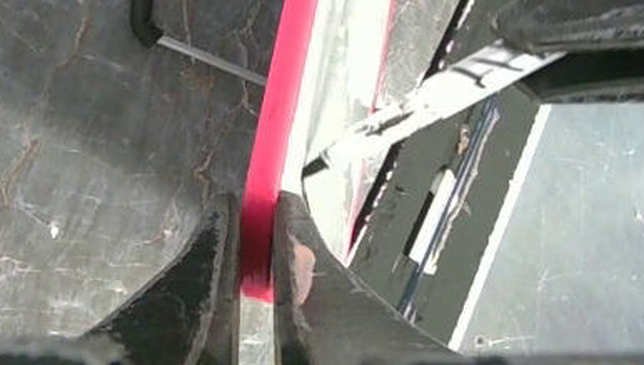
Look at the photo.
camera to the point at [504, 345] distance pls -> 55.6 centimeters
Which one is farther, camera-wise: the point at [382, 202] or the point at [496, 245]? -> The point at [496, 245]
In this image, is the point at [518, 304] over 30 centimeters away from the camera? Answer yes or no. -> Yes
For this photo, is the point at [426, 35] or the point at [30, 19] closer to the camera? -> The point at [30, 19]
Report the depth value at the point at [304, 82]. -> 14.3 centimeters
what is distance between the point at [496, 245] and the point at [518, 304] -> 5.4 centimeters
